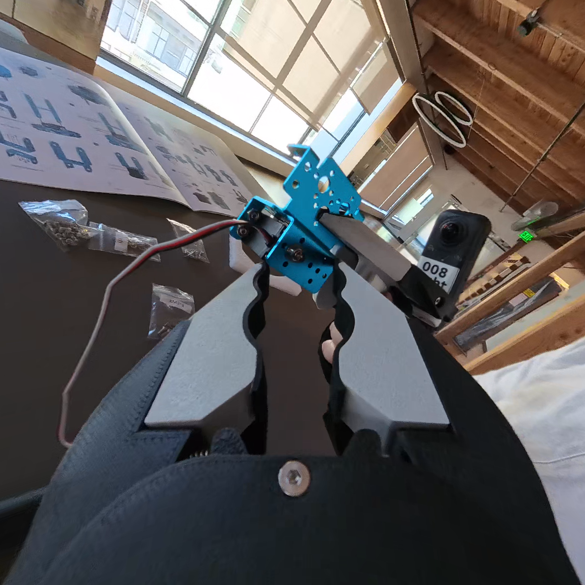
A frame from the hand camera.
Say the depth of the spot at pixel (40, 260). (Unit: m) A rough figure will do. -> ~0.22 meters
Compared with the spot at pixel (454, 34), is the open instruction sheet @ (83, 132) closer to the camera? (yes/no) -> yes
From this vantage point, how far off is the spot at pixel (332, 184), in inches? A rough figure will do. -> ~6 inches
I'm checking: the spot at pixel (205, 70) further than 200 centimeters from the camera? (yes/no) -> yes
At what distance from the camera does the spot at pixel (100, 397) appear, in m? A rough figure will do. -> ~0.18 meters
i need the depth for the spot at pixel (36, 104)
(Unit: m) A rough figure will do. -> ~0.34 meters
